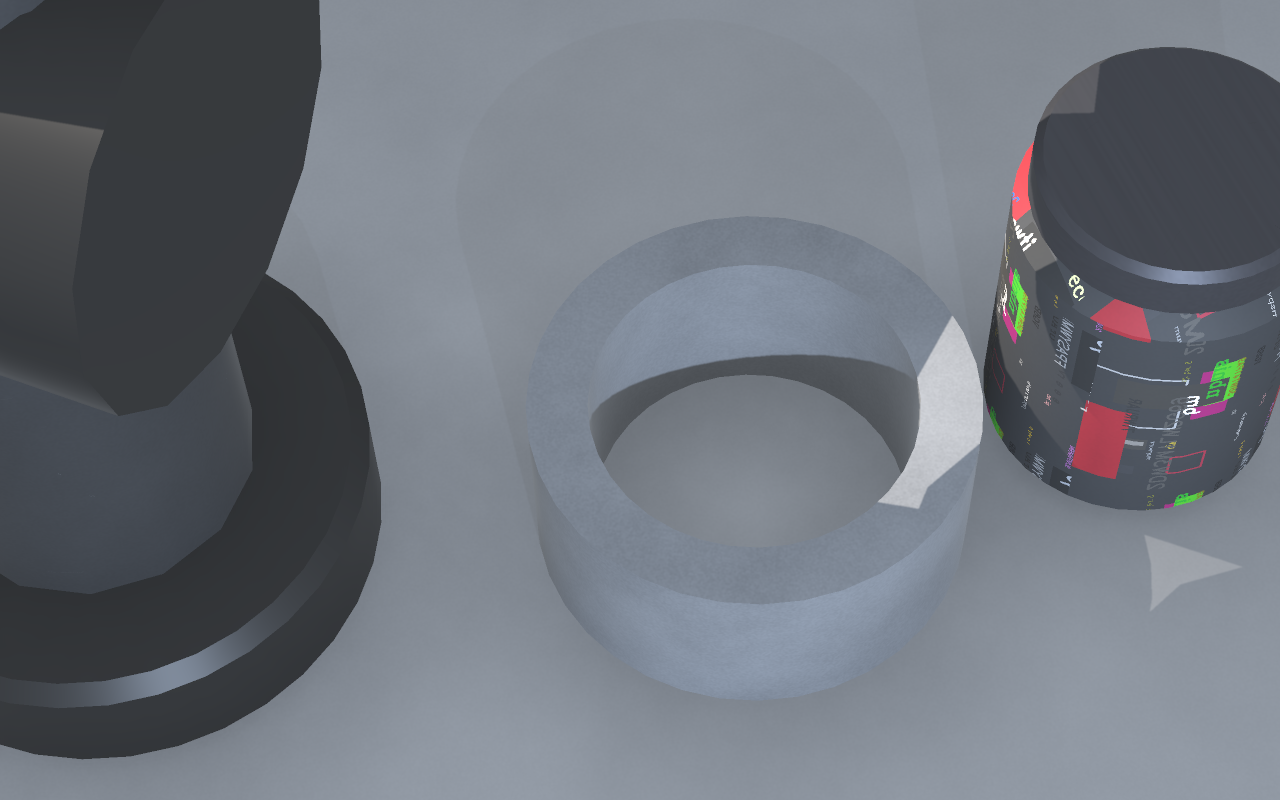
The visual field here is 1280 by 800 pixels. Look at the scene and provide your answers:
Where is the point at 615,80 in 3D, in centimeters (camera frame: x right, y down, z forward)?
(-0.7, -8.6, 72.6)

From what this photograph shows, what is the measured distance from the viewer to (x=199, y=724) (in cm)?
61.5

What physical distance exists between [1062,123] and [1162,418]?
2.85 inches

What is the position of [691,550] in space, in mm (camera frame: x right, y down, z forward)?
(11, 33, 594)

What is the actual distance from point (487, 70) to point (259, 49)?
224mm

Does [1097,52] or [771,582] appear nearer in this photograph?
[771,582]

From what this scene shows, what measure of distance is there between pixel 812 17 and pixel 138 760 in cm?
27.4

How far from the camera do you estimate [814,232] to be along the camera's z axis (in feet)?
2.10

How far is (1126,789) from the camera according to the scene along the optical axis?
61.3 centimetres

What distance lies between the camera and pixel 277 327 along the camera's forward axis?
2.110 feet

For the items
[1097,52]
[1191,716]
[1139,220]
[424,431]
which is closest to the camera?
[1139,220]

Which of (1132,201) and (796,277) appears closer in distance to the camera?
(1132,201)

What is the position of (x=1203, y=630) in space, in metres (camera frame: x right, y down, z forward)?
(0.133, 0.054, 0.634)

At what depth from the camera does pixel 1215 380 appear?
0.60 metres

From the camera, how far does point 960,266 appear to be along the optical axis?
0.69 m

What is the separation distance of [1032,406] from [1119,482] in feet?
0.09

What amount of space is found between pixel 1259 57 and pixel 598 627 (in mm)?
248

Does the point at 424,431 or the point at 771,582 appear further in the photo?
the point at 424,431

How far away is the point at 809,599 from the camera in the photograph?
58.7 cm

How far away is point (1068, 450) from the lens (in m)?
0.63

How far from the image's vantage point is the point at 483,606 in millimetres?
641

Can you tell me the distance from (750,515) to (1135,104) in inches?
5.44

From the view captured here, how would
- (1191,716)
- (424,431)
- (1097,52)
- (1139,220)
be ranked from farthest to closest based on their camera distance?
(1097,52)
(424,431)
(1191,716)
(1139,220)
